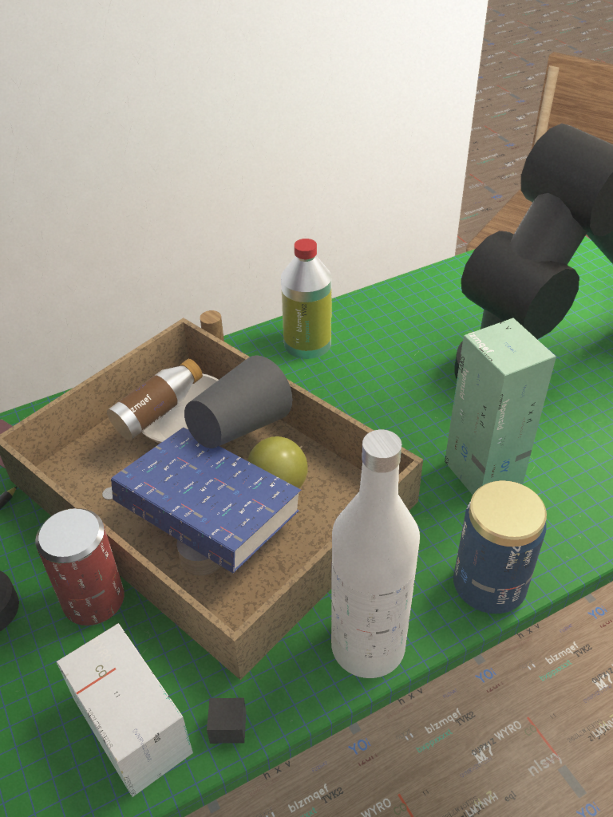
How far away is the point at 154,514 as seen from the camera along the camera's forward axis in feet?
2.868

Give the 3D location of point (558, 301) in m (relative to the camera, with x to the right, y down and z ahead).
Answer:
(0.308, -0.130, 0.991)

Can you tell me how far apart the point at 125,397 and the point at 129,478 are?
13.0 centimetres

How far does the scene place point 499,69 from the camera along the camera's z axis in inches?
164.40

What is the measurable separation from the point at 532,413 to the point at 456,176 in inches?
34.09

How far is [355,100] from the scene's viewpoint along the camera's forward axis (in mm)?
1391

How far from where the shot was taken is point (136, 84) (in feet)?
3.908

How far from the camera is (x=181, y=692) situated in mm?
800

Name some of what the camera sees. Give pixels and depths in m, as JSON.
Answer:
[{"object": "box", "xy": [126, 708], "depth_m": 0.708}, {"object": "cup", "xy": [239, 403], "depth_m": 0.929}]

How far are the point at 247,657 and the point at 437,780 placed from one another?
3.410 feet

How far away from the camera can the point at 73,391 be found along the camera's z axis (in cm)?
100.5

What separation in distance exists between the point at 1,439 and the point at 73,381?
0.534 metres

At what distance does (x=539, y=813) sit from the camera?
1.594m

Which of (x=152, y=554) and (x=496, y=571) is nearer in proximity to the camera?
(x=496, y=571)

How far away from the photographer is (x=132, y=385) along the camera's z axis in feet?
3.545

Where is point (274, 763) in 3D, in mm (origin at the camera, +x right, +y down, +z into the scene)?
(-30, 338, 770)

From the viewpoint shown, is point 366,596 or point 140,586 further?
point 140,586

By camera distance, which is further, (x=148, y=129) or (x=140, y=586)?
(x=148, y=129)
